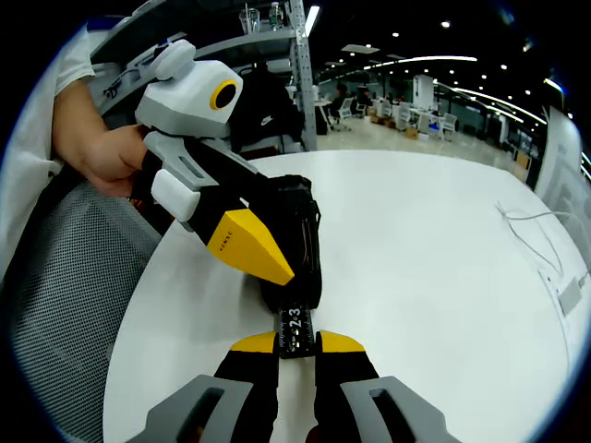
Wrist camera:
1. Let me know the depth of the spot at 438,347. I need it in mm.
~106 mm
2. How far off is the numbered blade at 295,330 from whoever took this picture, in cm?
~11.4 cm
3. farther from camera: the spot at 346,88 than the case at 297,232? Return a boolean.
True
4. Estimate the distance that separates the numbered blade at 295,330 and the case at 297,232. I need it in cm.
~6.5 cm
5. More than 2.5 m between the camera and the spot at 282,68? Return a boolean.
False
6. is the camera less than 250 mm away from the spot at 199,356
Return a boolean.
True
